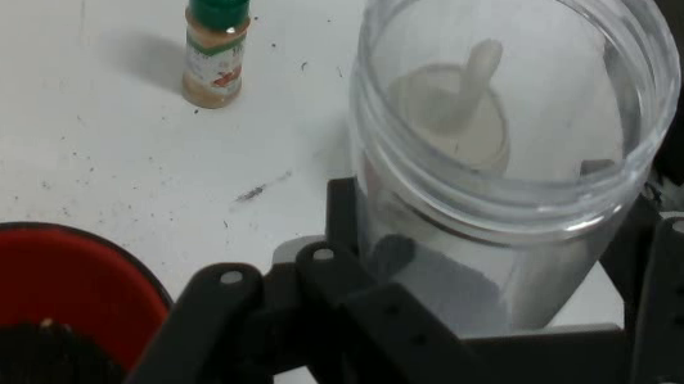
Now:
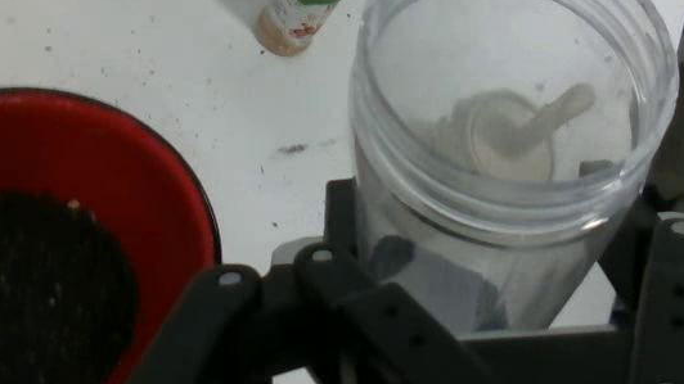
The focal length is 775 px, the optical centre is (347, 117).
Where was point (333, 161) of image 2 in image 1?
[296, 191]
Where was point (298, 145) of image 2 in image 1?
[256, 188]
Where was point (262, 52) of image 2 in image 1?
[196, 111]
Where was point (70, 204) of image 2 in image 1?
[43, 324]
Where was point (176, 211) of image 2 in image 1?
[132, 300]
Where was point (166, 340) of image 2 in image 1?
on the gripper
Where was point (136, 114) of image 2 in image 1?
[88, 215]
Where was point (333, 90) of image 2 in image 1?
[277, 123]
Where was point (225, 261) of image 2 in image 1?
hidden
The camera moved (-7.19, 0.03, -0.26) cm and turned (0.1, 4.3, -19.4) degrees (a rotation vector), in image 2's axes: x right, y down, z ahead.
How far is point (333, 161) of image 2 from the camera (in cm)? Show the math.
Same point in image 1: (296, 191)
Lens distortion: small
Without the rotation = (296, 191) rotated by (-0.1, -4.3, 19.4) degrees = (216, 162)
Parallax in x = 216 - 333 = -117 px
Pixels from centre = 216 - 347 = -131 px
Depth = (focal length × move right - pixels from centre × move ahead) / parallax = (775 × (-7.19) - (-131) × (-0.26)) / (-117) = (-5572.25 - 34.06) / (-117) = -5606.31 / (-117) = 47.9 cm
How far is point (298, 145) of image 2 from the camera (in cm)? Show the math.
Same point in image 1: (256, 188)
Lens distortion: small
Without the rotation = (256, 188) rotated by (-0.1, -4.3, 19.4) degrees = (178, 146)
Parallax in x = 178 - 298 = -120 px
Pixels from centre = 178 - 347 = -169 px
Depth = (focal length × move right - pixels from centre × move ahead) / parallax = (775 × (-7.19) - (-169) × (-0.26)) / (-120) = (-5572.25 - 43.94) / (-120) = -5616.19 / (-120) = 46.8 cm
